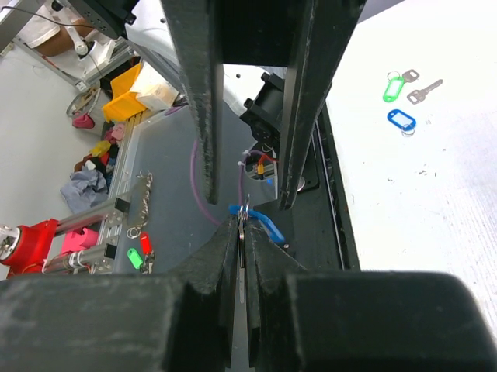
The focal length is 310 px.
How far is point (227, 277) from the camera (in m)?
0.086
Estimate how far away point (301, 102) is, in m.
0.113
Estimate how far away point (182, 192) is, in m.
0.671
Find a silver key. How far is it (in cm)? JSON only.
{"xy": [416, 97], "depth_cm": 47.4}
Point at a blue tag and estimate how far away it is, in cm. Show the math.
Pixel: (404, 122)
Endpoints: (390, 111), (413, 128)
Apparent size = sqrt((413 - 390)**2 + (128 - 111)**2) = 29 px
Physical size ~ 4.5 cm
Distance from the camera = focal length * physical size / apparent size = 310 * 4.5 / 29 = 48.1 cm
